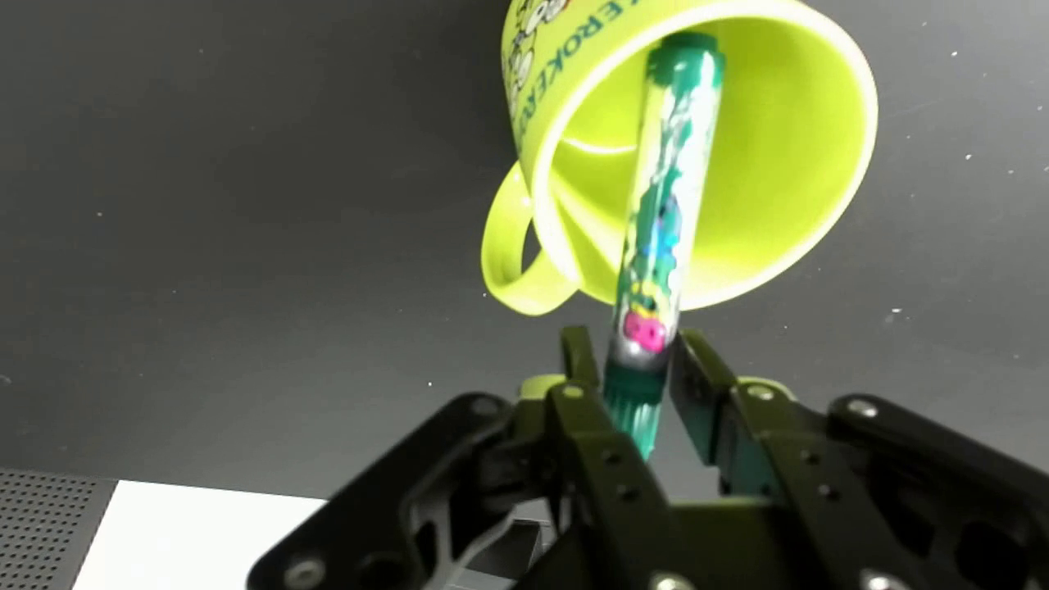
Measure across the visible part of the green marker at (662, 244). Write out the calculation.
Real size ≈ 1.7 cm
Endpoints: (625, 239), (691, 248)
Size in the image = √((691 - 625)² + (248 - 239)²) = 67 px
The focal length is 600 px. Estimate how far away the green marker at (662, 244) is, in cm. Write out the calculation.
Depth = focal length × real size / size in the image = 600 × 1.7 / 67 = 15.2 cm
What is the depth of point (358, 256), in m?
0.269
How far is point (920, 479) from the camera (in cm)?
10.8
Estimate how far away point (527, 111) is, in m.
0.156
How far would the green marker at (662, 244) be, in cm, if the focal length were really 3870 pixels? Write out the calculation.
Depth = focal length × real size / size in the image = 3870 × 1.7 / 67 = 98.2 cm
